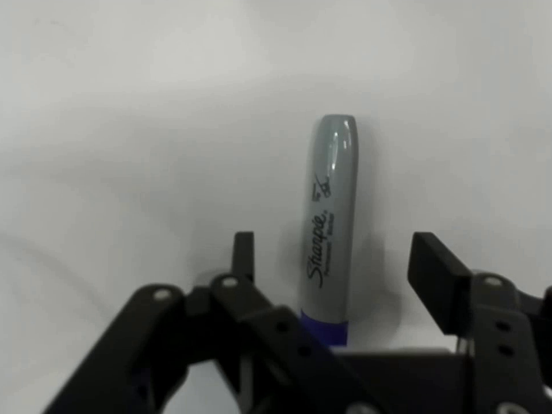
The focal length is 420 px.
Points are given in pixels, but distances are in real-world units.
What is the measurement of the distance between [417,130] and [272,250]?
0.271 feet

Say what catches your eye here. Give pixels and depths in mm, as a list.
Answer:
- marker (329, 224): 173 mm

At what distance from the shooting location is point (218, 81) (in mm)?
173

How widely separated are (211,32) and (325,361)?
136 millimetres

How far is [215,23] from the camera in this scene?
0.168m

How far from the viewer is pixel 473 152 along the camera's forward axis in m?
0.193

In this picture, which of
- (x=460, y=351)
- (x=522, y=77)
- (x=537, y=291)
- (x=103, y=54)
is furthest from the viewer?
(x=537, y=291)

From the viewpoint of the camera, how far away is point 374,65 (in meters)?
0.179

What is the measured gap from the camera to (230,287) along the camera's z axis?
0.392 ft

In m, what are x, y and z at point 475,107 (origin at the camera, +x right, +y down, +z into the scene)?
(0.086, -0.043, 0.188)

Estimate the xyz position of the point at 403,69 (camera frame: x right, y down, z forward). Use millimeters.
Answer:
(54, -58, 181)

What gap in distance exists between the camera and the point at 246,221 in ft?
0.615

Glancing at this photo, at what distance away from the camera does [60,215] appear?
0.177 m

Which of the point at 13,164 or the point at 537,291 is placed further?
the point at 537,291

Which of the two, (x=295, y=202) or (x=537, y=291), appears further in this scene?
(x=537, y=291)

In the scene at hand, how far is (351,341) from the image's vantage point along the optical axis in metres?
0.206

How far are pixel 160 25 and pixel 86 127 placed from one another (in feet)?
0.167

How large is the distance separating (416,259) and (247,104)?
0.298 feet
